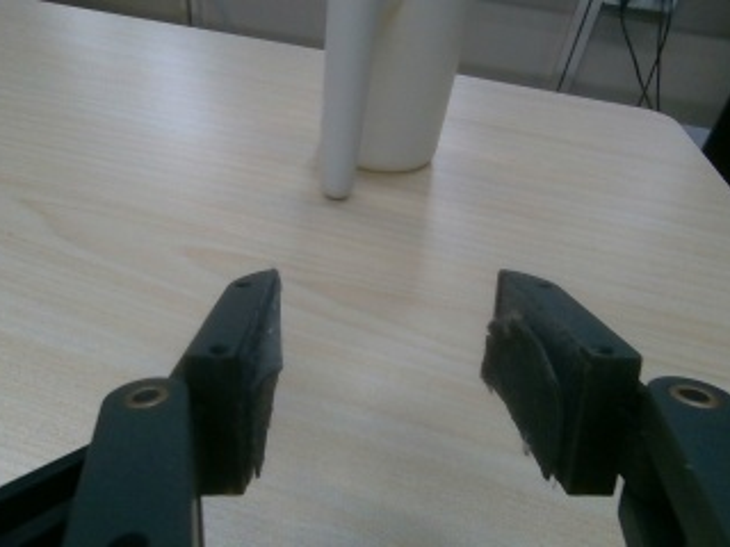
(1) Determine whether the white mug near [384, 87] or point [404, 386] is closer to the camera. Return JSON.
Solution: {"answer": "point [404, 386]"}
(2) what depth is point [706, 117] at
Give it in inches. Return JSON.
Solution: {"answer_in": 56.3}
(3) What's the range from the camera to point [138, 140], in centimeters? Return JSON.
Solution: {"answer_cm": 28.1}
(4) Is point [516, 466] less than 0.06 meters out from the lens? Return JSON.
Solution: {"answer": false}
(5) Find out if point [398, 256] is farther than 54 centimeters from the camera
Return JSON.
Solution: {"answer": false}
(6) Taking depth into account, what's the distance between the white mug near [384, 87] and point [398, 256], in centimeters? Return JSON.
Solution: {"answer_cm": 9.0}
